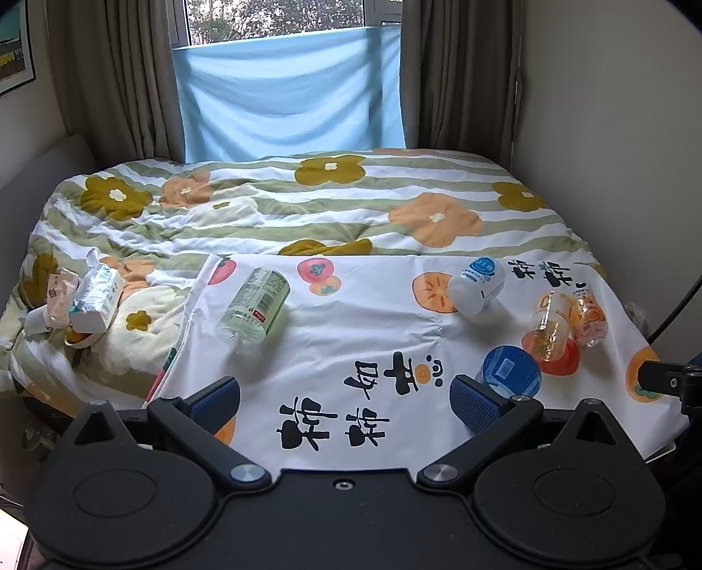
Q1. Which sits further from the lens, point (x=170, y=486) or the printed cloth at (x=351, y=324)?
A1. The printed cloth at (x=351, y=324).

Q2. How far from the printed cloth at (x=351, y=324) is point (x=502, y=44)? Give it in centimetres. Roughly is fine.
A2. 150 centimetres.

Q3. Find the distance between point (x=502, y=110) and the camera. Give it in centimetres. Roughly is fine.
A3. 123 centimetres.

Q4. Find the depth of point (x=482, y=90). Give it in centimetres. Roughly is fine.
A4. 119 centimetres.

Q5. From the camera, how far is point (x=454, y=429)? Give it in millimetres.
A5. 329 millimetres.

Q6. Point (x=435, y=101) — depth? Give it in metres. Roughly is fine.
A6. 1.28 metres.

